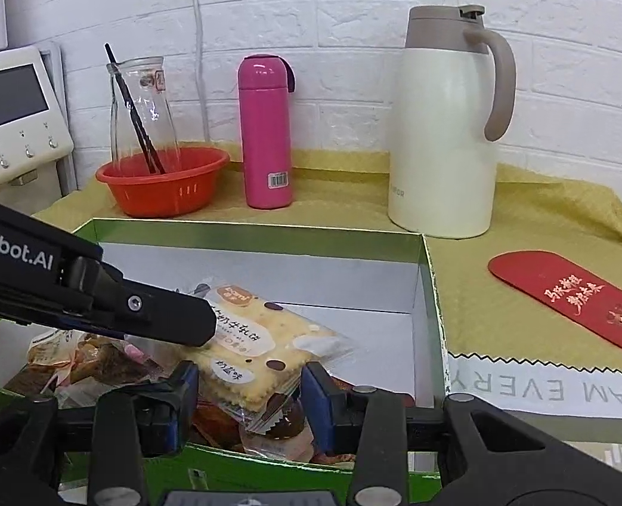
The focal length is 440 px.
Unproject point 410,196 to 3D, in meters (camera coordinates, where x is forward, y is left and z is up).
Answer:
(0.491, -0.113, 0.064)

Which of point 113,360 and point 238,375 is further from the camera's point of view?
point 113,360

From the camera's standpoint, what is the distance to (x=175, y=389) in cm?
9.8

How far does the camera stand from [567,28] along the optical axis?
0.445 metres

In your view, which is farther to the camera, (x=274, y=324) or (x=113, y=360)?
(x=113, y=360)

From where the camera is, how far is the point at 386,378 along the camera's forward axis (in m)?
0.273

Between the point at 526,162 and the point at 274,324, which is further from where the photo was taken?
the point at 526,162

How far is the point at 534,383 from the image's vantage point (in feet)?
0.855

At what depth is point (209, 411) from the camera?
17.7 cm

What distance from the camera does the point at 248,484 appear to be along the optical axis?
0.144 meters

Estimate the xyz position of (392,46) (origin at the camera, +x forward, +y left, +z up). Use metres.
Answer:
(0.526, -0.111, 0.265)

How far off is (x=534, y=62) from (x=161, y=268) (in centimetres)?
50.2

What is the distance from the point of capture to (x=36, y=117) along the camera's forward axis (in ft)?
2.045

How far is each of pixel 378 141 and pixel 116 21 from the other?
46.1 cm

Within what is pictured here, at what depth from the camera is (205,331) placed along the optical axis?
13.8 centimetres

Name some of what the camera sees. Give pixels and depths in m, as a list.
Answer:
- green box (432, 302): 0.241 m

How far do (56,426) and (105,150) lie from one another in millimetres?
742

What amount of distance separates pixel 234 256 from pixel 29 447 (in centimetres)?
28.3
